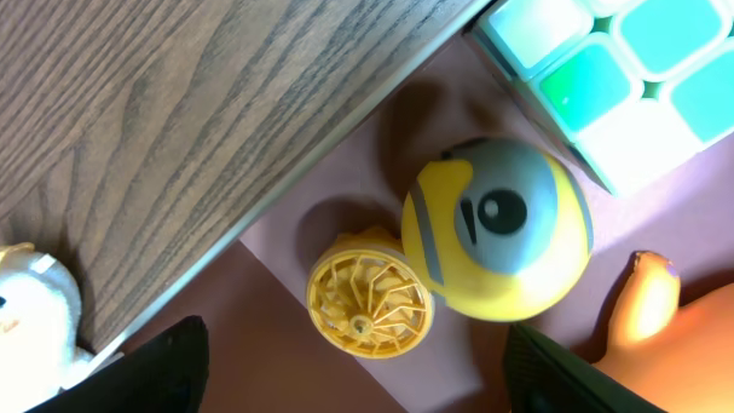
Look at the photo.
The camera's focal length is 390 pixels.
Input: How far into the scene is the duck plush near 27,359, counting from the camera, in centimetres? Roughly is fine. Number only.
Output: 19
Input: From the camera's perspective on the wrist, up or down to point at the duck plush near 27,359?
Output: down
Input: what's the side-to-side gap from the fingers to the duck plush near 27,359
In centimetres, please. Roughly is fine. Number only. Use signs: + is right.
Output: -16
